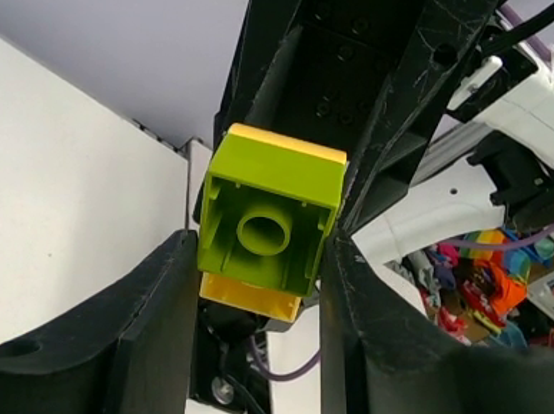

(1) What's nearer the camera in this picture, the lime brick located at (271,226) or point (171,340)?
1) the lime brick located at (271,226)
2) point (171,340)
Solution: 2
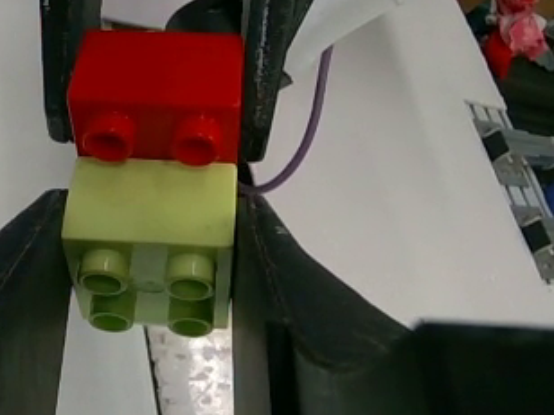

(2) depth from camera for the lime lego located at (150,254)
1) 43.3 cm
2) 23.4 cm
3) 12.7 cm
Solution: 3
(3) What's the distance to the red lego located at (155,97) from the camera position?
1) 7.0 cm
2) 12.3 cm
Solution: 2
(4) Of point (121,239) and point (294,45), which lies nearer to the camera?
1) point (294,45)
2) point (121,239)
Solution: 2
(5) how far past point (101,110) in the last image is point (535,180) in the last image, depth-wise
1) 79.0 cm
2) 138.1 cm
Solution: 1
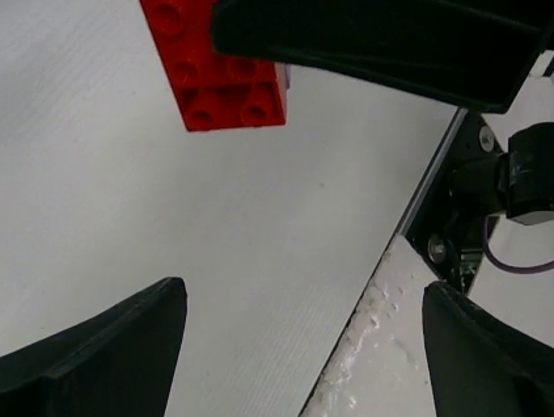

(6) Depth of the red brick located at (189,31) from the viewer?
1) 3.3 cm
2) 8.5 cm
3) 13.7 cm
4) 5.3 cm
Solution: 3
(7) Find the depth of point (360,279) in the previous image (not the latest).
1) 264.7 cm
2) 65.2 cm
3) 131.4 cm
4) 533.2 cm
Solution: 2
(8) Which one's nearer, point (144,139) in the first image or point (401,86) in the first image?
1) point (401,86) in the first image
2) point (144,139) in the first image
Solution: 1
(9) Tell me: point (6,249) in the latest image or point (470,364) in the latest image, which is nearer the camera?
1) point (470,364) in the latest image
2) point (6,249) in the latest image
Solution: 1
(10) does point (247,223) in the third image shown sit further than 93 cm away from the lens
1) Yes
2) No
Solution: 2
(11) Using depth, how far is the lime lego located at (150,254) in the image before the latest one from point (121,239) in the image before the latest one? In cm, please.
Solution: 0.6 cm
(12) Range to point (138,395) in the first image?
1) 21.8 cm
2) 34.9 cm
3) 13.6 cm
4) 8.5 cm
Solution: 4
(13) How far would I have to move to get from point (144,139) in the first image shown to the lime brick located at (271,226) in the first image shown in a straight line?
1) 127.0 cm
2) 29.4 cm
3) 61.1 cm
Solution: 3
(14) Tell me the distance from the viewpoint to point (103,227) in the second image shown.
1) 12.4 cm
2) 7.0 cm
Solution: 1
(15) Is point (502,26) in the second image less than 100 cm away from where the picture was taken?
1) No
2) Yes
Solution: 1
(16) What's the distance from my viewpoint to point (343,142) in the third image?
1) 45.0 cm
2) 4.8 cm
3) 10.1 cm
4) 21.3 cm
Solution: 1
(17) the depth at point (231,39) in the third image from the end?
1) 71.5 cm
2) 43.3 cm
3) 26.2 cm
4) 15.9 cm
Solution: 1
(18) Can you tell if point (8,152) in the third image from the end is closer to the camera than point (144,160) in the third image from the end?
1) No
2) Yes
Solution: 2
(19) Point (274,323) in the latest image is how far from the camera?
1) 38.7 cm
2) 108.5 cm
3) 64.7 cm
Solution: 1
